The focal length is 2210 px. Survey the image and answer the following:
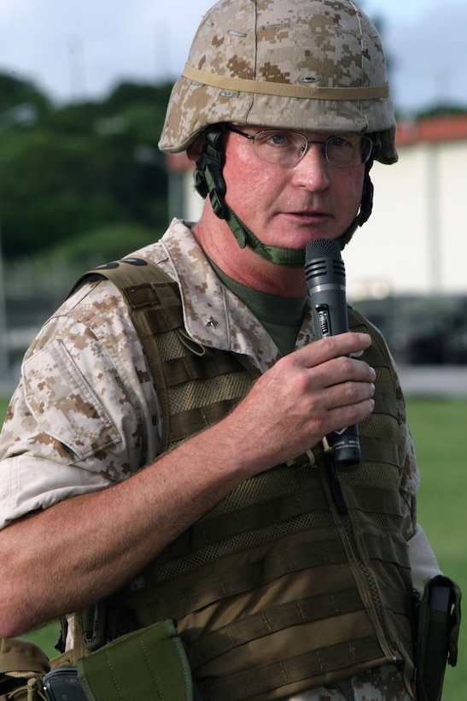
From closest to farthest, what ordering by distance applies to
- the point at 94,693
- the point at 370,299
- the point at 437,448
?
the point at 94,693 < the point at 437,448 < the point at 370,299

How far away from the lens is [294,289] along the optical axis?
5.58m

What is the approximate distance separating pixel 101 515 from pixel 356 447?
535mm

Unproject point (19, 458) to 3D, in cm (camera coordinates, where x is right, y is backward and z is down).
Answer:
(-45, -459, 22)

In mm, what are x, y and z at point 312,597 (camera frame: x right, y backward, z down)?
(175, -4926, 551)

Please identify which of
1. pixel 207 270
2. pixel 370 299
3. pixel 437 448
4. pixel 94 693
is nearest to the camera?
pixel 94 693

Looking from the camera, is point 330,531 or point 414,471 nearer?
point 330,531

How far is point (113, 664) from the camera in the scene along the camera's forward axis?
460cm

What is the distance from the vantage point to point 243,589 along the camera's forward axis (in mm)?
4840

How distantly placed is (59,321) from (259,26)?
39.5 inches

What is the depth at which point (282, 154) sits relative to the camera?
17.3 feet

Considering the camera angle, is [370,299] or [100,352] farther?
[370,299]

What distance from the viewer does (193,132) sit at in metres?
5.62

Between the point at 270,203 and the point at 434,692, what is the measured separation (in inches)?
50.3

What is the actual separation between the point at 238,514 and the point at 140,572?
0.31 meters

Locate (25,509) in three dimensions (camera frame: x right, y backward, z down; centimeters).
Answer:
(-42, -447, 32)

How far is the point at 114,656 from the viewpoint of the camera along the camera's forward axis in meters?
4.61

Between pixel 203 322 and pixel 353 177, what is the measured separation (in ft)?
1.86

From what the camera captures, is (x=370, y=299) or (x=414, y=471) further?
(x=370, y=299)

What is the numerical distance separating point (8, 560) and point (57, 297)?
2338 inches

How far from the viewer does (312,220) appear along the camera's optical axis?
5203 millimetres

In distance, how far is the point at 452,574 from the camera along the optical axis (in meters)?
17.0

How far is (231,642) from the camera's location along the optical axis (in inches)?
189
